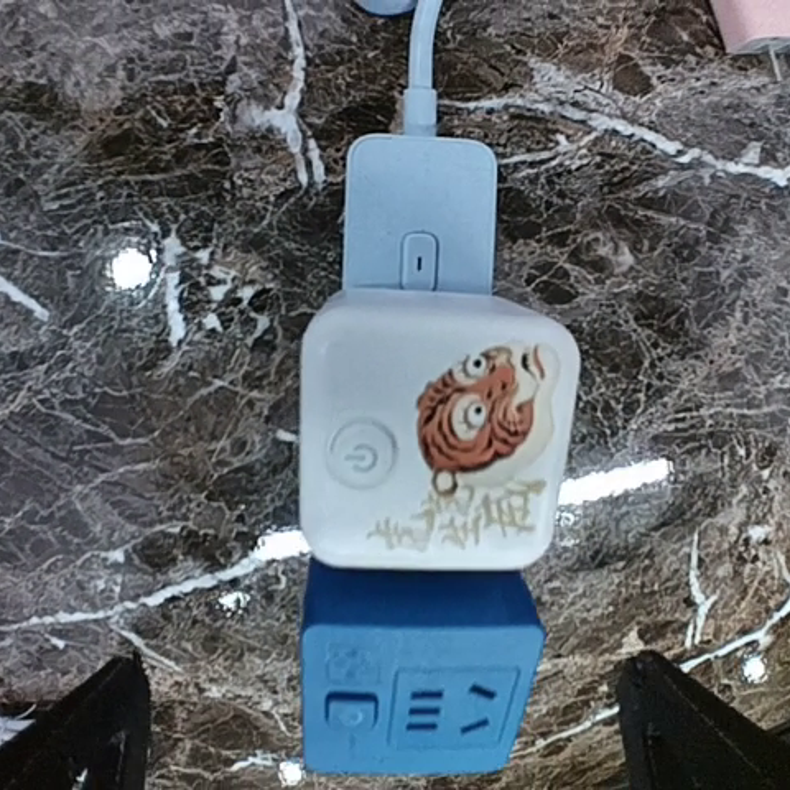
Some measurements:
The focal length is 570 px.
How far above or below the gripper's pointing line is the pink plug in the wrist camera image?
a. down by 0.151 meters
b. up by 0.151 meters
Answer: b
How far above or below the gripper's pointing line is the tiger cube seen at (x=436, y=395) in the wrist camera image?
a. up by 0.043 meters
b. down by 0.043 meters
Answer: a
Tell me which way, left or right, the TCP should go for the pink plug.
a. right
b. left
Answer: a
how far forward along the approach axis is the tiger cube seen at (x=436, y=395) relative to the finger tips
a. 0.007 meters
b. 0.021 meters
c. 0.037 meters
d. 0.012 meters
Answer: c
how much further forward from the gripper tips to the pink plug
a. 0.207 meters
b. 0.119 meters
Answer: b
